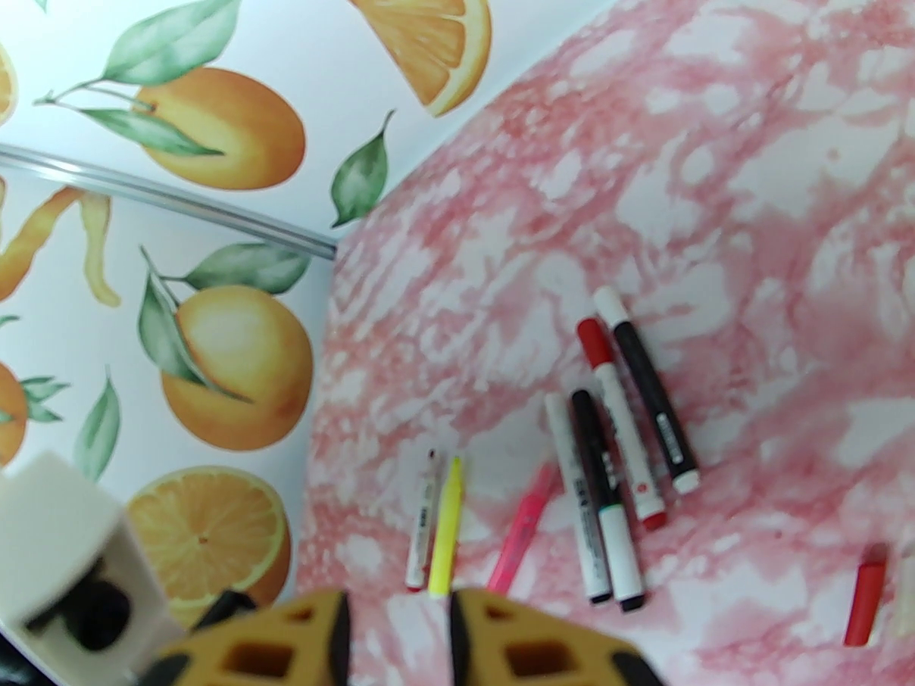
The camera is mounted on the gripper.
As far as I can tell, the red cap at pixel (593,340) is 30.8 cm from the camera.
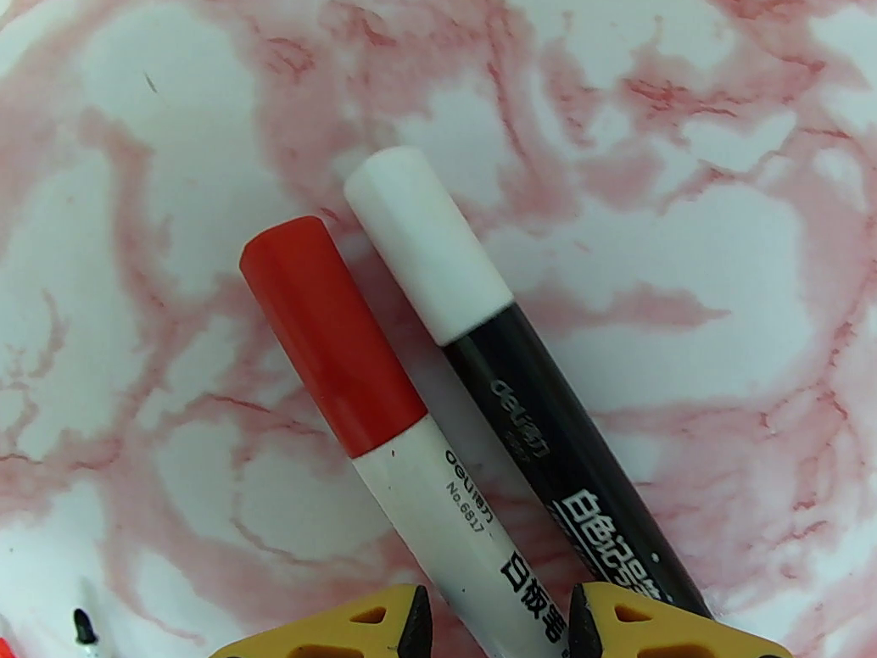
As far as I can tell, the red cap at pixel (293,268) is 8.6 cm from the camera.
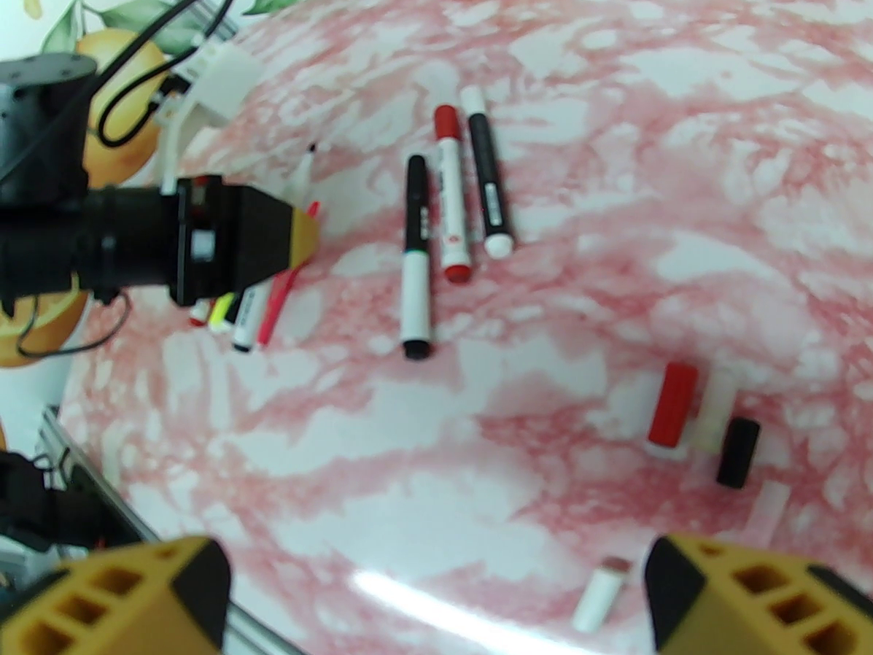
As far as I can tell, the red cap at pixel (445,116) is 32.1 cm from the camera.
